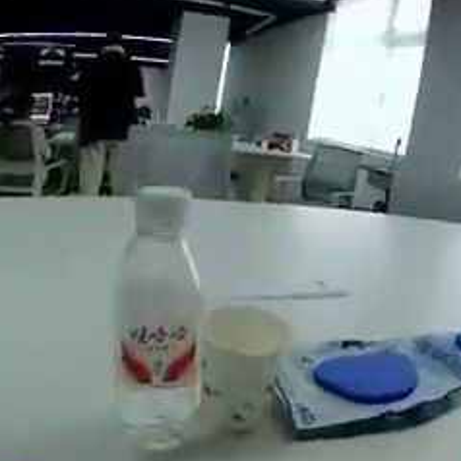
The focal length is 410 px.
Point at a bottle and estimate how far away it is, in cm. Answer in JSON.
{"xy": [159, 305], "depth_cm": 22.3}
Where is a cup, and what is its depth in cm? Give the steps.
Pixel: (243, 338)
Edges: (221, 411), (256, 308)
Span in the image = sqrt((256 - 221)^2 + (411 - 308)^2) = 109 px
True span: about 8.3 cm
Distance = focal length * true span / span in the image = 410 * 8.3 / 109 = 31.2 cm
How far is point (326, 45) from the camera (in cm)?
420.4
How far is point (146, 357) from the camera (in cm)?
23.0
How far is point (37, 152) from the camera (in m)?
2.218
